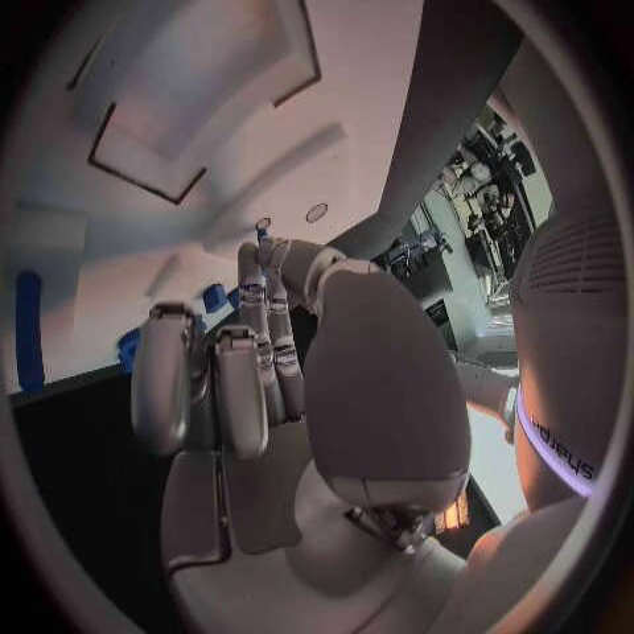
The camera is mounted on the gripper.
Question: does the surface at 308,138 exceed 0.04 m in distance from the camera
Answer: Yes

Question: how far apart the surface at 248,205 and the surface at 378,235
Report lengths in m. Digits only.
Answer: 0.331

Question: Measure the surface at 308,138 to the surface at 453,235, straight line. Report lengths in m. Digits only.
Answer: 3.048

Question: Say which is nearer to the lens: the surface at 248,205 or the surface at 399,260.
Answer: surface at 248,205

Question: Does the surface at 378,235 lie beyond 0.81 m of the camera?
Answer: No

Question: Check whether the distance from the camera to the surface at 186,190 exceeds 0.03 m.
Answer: Yes

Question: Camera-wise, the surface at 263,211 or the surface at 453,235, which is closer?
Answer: surface at 263,211

